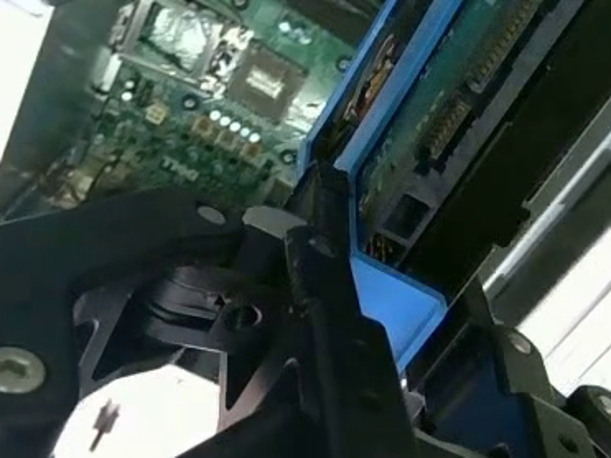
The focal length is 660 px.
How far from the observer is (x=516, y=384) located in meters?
0.107

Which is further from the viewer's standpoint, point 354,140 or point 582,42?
point 354,140

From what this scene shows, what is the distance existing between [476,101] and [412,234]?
0.028 metres

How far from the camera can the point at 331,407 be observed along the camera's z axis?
74mm

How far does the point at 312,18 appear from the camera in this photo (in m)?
0.412

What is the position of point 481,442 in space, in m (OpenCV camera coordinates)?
(0.029, 0.035, 0.105)

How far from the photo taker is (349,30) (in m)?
0.413

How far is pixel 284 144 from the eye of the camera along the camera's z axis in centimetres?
45.5

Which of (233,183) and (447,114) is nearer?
(447,114)

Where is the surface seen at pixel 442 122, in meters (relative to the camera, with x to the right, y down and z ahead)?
(0.026, -0.020, 0.123)

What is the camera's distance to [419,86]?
13.8cm

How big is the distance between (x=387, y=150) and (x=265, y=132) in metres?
0.319

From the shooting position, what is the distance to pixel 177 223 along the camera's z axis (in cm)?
10.3

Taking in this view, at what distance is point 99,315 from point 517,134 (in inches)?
3.06

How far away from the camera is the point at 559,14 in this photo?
4.35 inches

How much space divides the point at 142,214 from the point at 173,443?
570 millimetres

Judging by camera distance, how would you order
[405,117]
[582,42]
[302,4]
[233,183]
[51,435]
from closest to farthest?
[51,435] < [582,42] < [405,117] < [302,4] < [233,183]

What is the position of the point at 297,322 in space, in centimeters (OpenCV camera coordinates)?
(-0.1, 1.3, 9.3)

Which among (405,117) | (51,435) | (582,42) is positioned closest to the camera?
(51,435)

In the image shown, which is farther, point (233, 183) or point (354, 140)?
point (233, 183)

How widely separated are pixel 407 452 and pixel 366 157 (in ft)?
0.287

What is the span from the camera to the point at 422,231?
0.129 metres
